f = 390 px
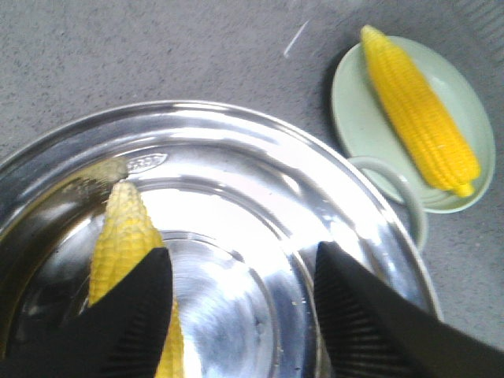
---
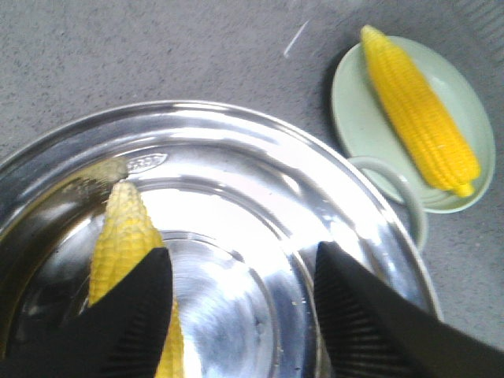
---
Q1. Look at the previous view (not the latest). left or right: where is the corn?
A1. right

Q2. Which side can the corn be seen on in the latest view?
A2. right

